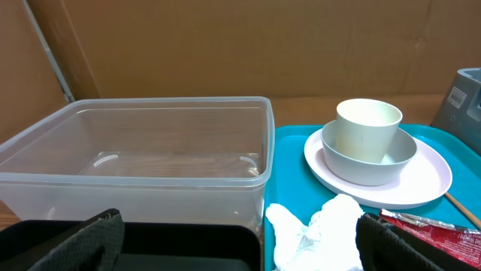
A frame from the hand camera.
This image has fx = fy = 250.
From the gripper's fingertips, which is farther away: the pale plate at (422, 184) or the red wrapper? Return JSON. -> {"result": "pale plate"}
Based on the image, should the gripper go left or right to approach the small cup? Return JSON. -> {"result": "right"}
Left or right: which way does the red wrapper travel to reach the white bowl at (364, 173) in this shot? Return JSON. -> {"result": "left"}
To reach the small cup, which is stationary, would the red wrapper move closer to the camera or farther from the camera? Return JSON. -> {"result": "farther"}
